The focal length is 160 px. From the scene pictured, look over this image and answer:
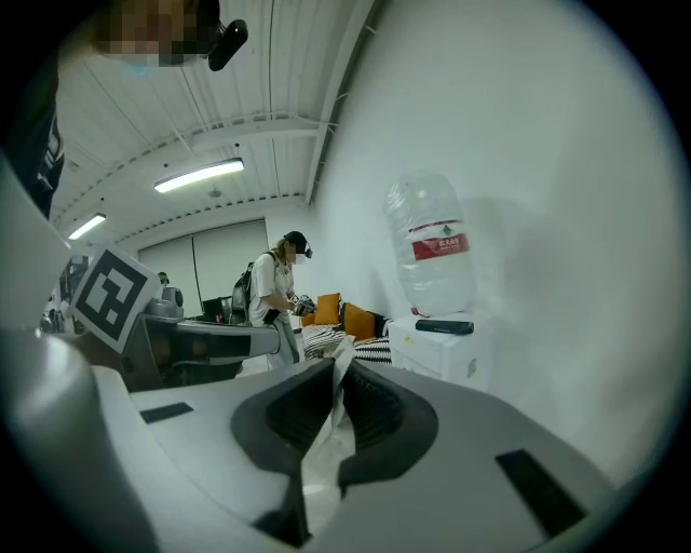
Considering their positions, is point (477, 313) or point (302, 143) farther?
point (302, 143)

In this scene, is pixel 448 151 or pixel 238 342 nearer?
pixel 238 342

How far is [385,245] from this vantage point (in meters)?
1.131

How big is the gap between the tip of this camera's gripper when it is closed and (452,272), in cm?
46.9

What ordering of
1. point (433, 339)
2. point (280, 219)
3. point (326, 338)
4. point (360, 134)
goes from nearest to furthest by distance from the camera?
point (433, 339)
point (360, 134)
point (326, 338)
point (280, 219)

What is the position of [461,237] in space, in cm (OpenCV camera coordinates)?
(35.0, -12.9, 41.7)

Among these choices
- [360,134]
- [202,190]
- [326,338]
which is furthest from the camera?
[202,190]

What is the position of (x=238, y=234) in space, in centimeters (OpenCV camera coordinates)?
(-225.5, -95.6, 302.4)

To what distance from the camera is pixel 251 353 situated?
13.3 cm

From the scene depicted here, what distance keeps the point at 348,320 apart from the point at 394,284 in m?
0.671

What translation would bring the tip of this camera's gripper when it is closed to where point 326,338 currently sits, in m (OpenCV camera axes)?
(-0.194, 0.603, 1.647)

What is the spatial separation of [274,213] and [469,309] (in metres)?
3.536

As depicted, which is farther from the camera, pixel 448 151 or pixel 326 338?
pixel 326 338

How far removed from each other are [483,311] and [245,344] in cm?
68.6

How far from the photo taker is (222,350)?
0.374 ft

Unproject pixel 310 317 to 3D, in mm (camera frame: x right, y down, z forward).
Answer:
(-525, 569, 2434)

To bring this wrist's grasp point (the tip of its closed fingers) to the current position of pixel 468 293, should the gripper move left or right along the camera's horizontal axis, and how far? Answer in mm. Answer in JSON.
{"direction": "right", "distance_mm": 398}

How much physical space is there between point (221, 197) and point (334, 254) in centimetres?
240.2

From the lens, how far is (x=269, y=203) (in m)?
3.046

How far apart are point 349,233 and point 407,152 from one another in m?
1.085

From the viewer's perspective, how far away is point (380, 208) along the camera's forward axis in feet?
3.584

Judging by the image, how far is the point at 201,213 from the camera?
8.714 feet

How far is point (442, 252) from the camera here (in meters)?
0.423

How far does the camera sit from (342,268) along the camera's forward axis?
217.1cm

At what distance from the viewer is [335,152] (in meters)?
1.633

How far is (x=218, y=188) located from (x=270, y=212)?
111.3cm

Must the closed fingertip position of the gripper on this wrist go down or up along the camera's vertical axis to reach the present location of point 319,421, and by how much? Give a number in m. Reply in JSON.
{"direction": "down", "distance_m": 0.036}
